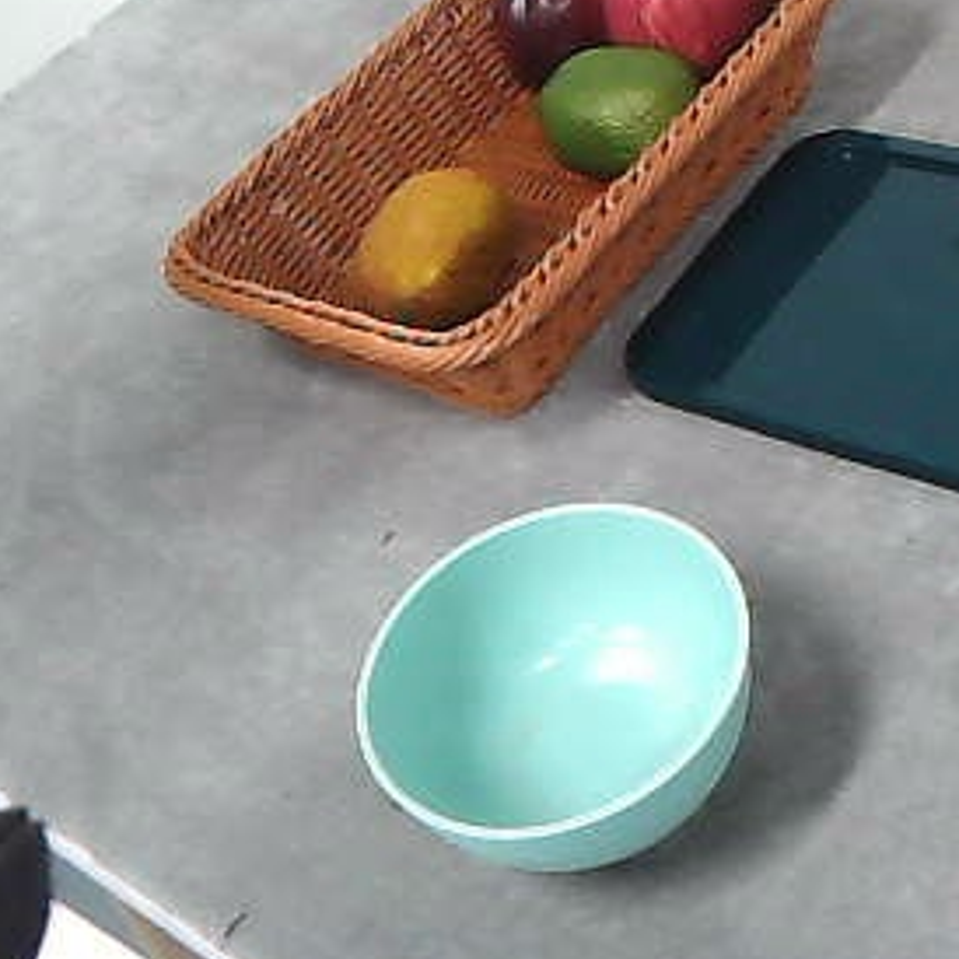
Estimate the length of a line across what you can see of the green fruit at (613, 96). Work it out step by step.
Physical size ~ 6.2 cm
Edge pixels: (556, 158), (657, 50)
Size in the image = sqrt((657 - 556)**2 + (158 - 50)**2) = 148 px
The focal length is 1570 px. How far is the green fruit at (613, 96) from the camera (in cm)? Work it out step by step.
Distance = focal length * physical size / size in the image = 1570 * 6.2 / 148 = 65.8 cm
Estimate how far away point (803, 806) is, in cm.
46.7
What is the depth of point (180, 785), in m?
0.539
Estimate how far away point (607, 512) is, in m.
0.481
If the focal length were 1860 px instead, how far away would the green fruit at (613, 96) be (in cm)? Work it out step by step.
Distance = focal length * physical size / size in the image = 1860 * 6.2 / 148 = 77.9 cm
